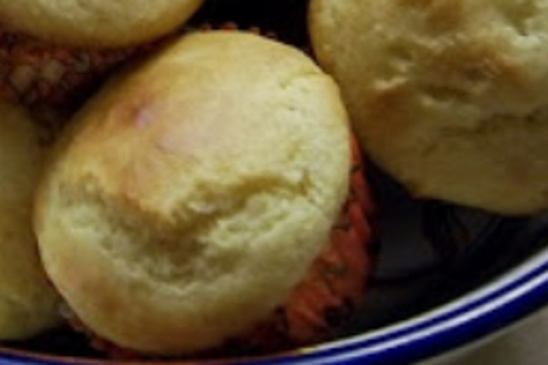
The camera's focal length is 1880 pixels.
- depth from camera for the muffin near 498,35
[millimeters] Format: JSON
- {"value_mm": 378}
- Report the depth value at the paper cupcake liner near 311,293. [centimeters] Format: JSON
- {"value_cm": 36.7}
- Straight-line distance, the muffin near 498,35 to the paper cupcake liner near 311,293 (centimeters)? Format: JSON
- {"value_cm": 6.5}
